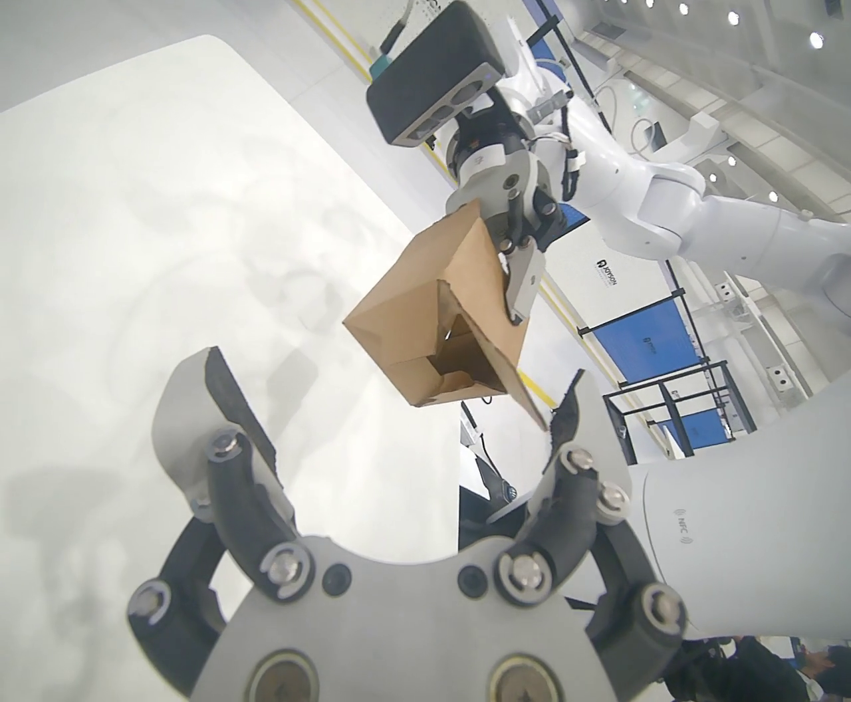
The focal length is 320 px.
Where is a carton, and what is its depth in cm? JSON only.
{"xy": [425, 300], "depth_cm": 15.7}
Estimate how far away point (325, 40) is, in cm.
209.6
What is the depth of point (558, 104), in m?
0.226
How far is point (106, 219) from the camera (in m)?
0.242
